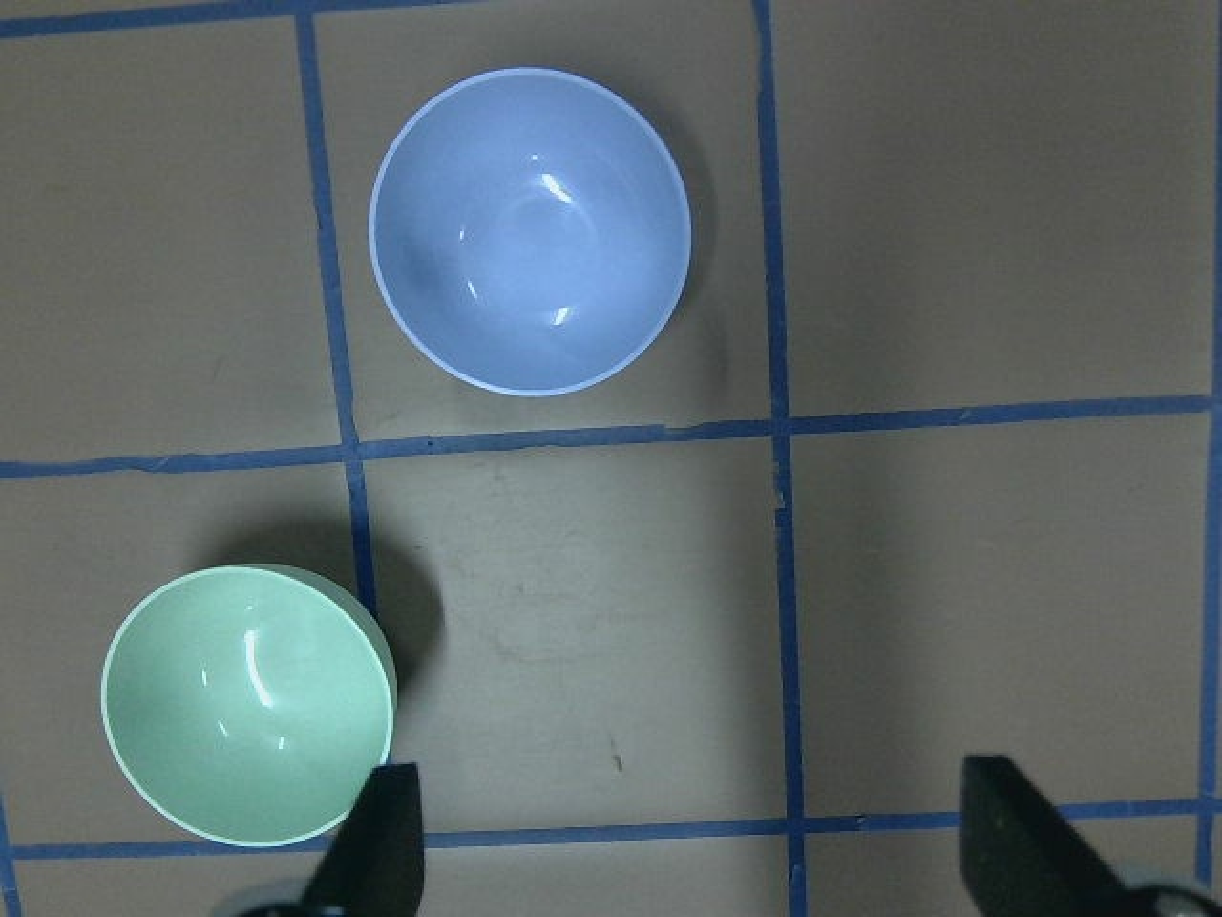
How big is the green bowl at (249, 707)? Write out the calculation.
Actual span ≈ 14.5 cm
Edge pixels: (102, 705), (394, 705)
Span in the image = 394 − 102 = 292 px
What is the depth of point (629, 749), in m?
0.521
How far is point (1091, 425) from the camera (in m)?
0.487
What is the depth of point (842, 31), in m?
0.461
